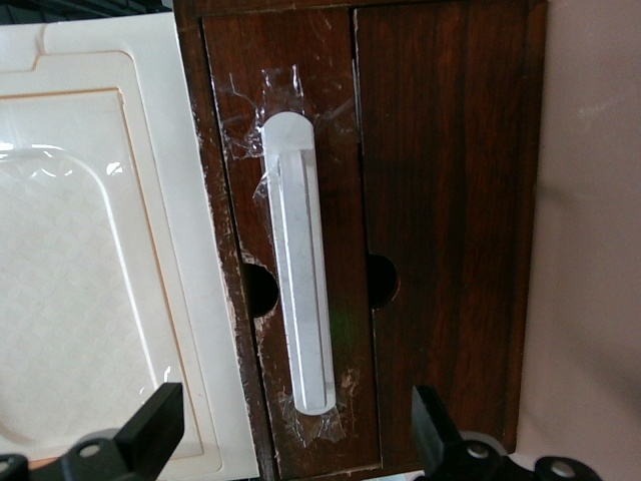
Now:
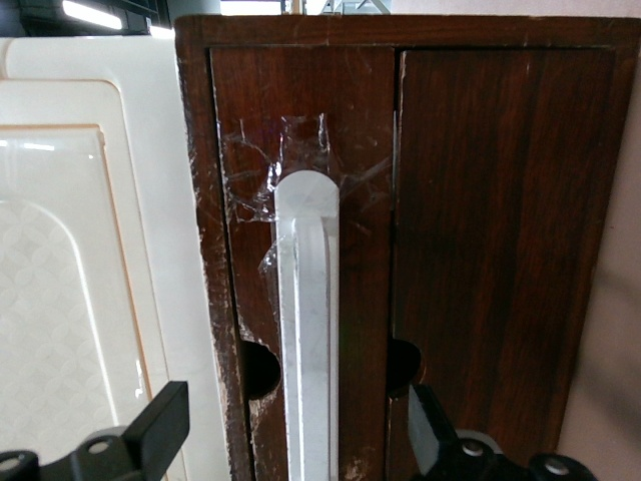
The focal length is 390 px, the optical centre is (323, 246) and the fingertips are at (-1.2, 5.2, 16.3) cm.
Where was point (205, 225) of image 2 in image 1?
[208, 163]
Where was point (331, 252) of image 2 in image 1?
[309, 178]
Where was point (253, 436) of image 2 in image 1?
[259, 349]
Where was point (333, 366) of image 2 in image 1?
[320, 279]
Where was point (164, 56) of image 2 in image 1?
[166, 28]
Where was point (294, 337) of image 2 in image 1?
[286, 255]
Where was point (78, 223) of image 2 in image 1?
[105, 170]
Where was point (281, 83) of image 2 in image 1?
[260, 42]
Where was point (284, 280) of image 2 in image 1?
[275, 205]
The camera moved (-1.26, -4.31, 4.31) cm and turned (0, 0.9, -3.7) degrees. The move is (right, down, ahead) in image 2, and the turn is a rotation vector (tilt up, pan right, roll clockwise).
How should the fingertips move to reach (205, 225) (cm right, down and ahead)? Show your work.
Same point in image 1: (208, 163)
Lens distortion: small
Corrected for the turn = (208, 163) rotated by (0, -0.9, 3.7) degrees = (207, 155)
Parallax in y = 155 − 225 = -70 px
Pixels from centre = 155 − 246 = -91 px
Depth = (focal length × move down − pixels from centre × move ahead) ÷ parallax = (390 × (-4.31) − (-91) × 4.31) ÷ (-70) = (-1680.9 − (-392.21)) ÷ (-70) = -1288.69 ÷ (-70) = 18.4 cm
Right of the camera = (x − centre x) × depth ÷ focal length = (205 − 323) × 18.4 ÷ 390 = -5.6 cm
Down from the camera = (y − centre y) × depth ÷ focal length = (225 − 246) × 18.4 ÷ 390 = -1.0 cm
From the fingertips = (right, down, depth) − fingertips = (-5.6, -1.0, 18.4) − (-1.2, 5.2, 16.3) = (-4.4, -6.2, 2.1) cm
Between the fingers? no
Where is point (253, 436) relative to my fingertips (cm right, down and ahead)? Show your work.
Same point in image 1: (259, 349)
Lens distortion: small
Corrected for the turn = (259, 349) rotated by (0, -0.9, 3.7) degrees = (246, 345)
Parallax in y = 345 − 436 = -91 px
Pixels from centre = 345 − 246 = 99 px
Depth = (focal length × move down − pixels from centre × move ahead) ÷ parallax = (390 × (-4.31) − 99 × 4.31) ÷ (-91) = (-1680.9 − 426.69) ÷ (-91) = -2107.59 ÷ (-91) = 23.2 cm
Right of the camera = (x − centre x) × depth ÷ focal length = (253 − 323) × 23.2 ÷ 390 = -4.2 cm
Down from the camera = (y − centre y) × depth ÷ focal length = (436 − 246) × 23.2 ÷ 390 = 11.3 cm
From the fingertips = (right, down, depth) − fingertips = (-4.2, 11.3, 23.2) − (-1.2, 5.2, 16.3) = (-3.0, 6.1, 6.9) cm
Between the fingers? no
